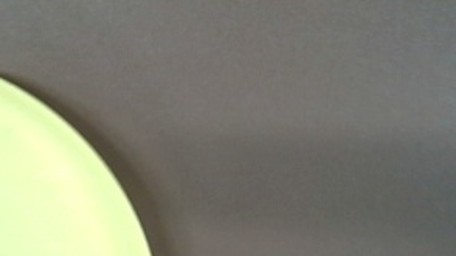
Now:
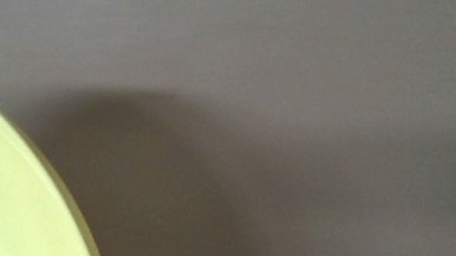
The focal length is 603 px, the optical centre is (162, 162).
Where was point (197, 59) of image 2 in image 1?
out of view
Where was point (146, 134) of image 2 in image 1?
out of view
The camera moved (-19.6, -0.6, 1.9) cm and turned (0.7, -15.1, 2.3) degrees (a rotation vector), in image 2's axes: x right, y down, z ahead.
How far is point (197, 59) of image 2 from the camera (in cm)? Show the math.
Same point in image 1: out of view, so can't triangulate
Depth: about 25.1 cm
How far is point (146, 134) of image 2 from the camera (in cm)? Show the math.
Same point in image 1: out of view, so can't triangulate
Depth: about 26.2 cm
